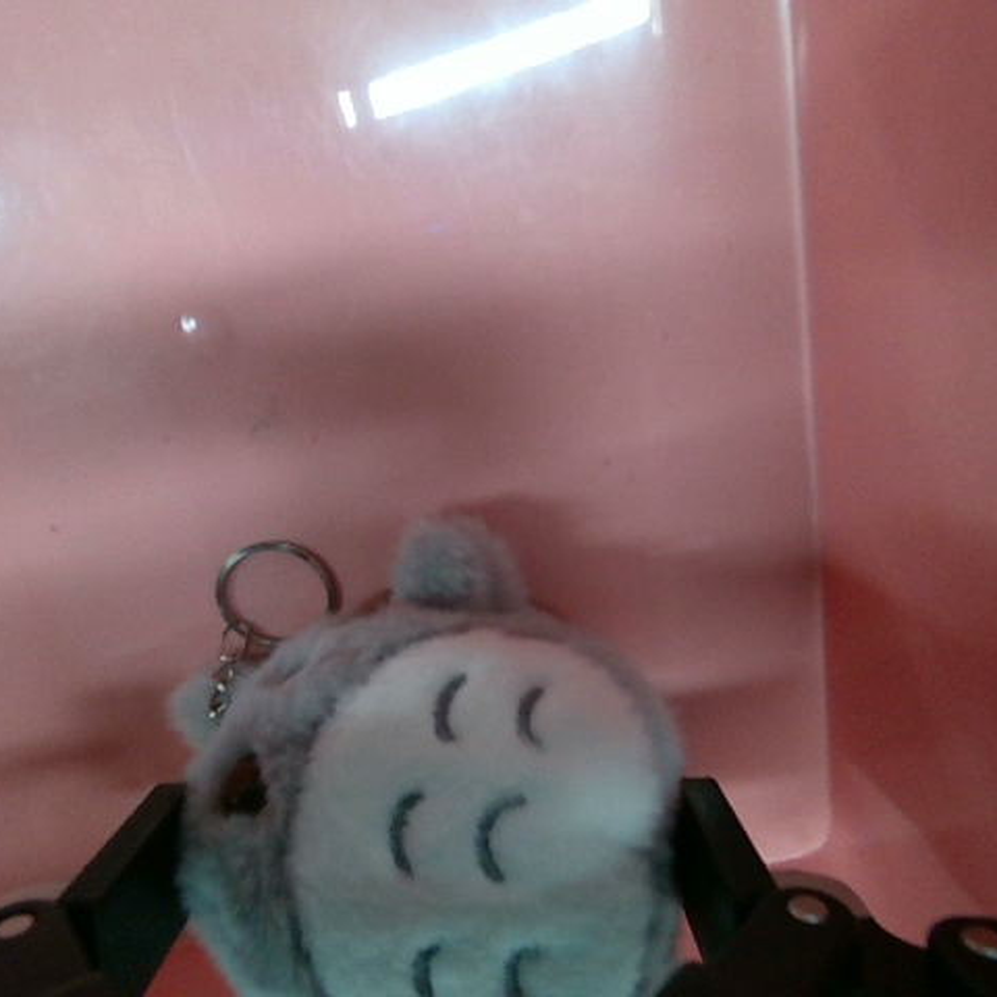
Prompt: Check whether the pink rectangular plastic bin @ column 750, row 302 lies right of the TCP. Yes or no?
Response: Yes.

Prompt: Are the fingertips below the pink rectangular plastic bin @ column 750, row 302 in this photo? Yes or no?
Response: Yes.

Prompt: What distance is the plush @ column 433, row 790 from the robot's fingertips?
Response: I estimate 1.8 inches.

